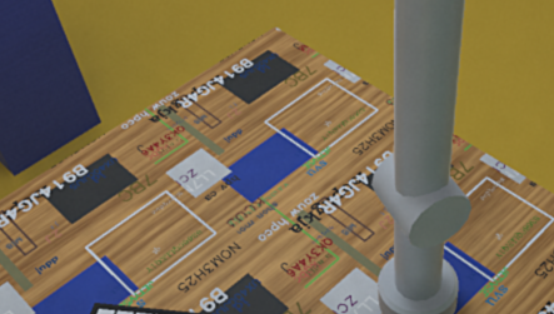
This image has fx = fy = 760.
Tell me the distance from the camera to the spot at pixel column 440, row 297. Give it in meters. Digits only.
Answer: 0.687
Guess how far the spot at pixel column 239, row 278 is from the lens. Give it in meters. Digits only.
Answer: 0.774
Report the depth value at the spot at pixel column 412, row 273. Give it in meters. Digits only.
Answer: 0.659
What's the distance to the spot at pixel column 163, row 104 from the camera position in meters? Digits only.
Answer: 0.970
